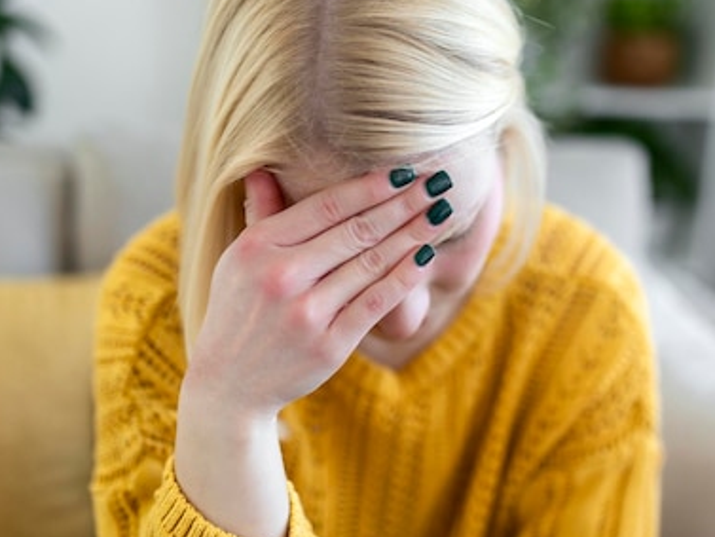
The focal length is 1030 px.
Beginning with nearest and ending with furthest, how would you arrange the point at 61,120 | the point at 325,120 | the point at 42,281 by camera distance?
the point at 325,120 < the point at 42,281 < the point at 61,120

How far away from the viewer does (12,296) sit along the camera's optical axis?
3.98 feet

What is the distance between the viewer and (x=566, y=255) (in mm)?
997

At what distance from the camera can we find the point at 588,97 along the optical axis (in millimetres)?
2201

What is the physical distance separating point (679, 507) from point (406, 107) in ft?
1.86

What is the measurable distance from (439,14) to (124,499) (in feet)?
1.57

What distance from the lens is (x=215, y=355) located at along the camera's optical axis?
748 mm

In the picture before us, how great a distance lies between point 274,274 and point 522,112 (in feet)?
0.96

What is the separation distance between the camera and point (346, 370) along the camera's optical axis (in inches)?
37.6

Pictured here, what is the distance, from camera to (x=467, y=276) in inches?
33.8

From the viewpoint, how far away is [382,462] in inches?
38.7

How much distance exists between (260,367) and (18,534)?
0.55 meters

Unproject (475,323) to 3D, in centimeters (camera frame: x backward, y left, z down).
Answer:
(-97, -11, 5)

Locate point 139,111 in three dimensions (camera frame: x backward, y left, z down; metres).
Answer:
(-2.22, 0.47, -0.34)

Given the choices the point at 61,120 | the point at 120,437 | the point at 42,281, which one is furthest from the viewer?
the point at 61,120

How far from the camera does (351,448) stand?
983 millimetres

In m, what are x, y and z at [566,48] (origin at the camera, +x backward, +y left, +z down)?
(-2.26, -0.46, -0.49)

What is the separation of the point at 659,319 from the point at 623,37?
1.08m

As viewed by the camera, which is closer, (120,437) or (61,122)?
(120,437)

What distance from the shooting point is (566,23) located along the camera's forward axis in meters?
2.12

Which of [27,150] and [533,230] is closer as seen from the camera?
[533,230]

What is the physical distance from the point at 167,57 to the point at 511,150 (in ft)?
4.72

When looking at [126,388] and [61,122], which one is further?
[61,122]
